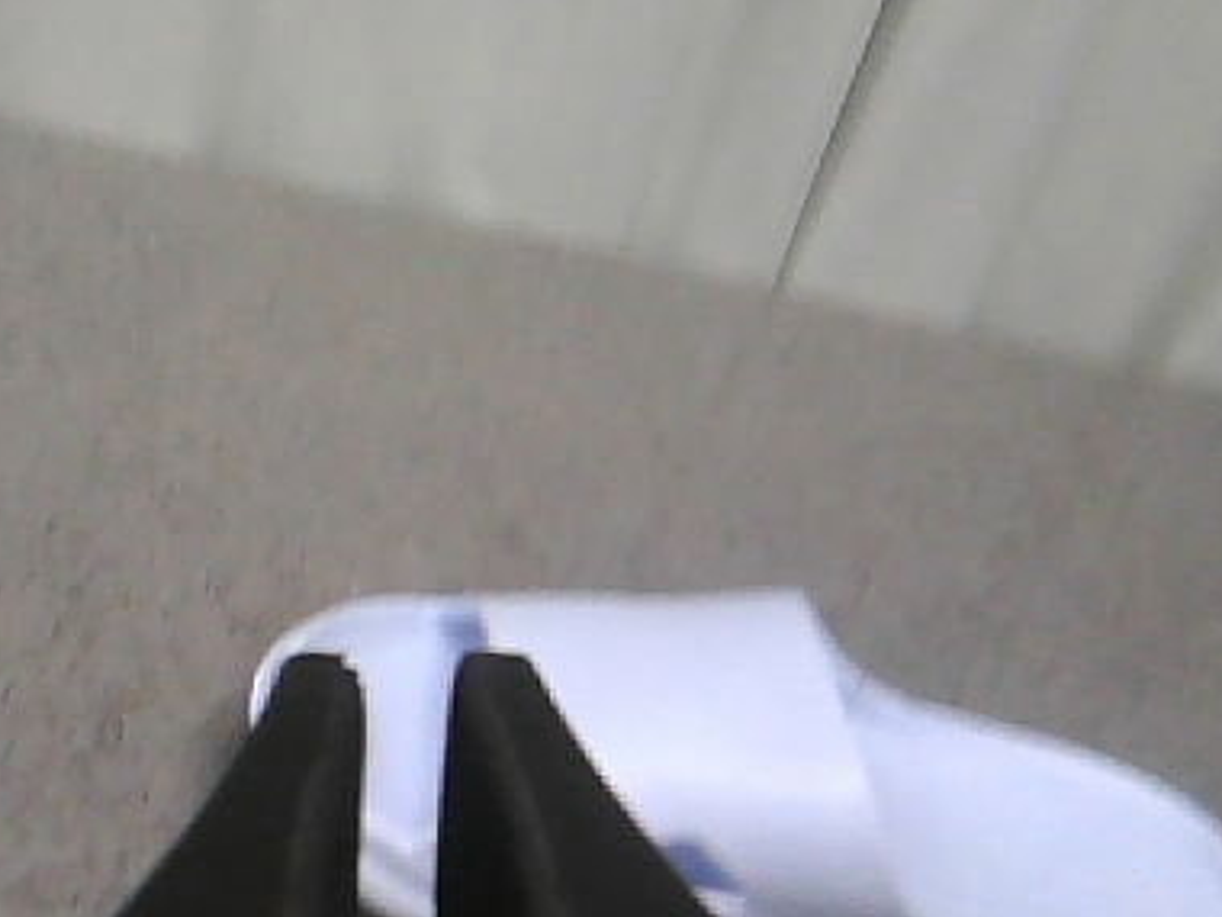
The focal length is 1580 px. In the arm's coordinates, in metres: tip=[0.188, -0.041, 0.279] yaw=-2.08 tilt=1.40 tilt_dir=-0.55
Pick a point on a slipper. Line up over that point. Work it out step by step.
Slipper: at (930, 863)
Where the gripper would land: below the picture
Error right in the picture ≈ 0.162 m
Error up in the picture ≈ 0.157 m
Picture right, in the arm's axes = (cos(yaw), sin(yaw)) = (cos(-2.08), sin(-2.08)) = (-0.487, -0.873)
Picture up, in the arm's axes = (-sin(yaw), cos(yaw)) = (0.873, -0.487)
Move = error right · picture right + error up · picture up = 0.162 · (-0.487, -0.873) + 0.157 · (0.873, -0.487) = (0.058, -0.218) m
New position = tip + move = (0.188, -0.041) + (0.058, -0.218) = (0.246, -0.259) m
Distance to move = √(0.058² + (-0.218)²) = 0.226 m
Lined up already (within 0.02 m)? 0.226 ≥ 0.02, so no
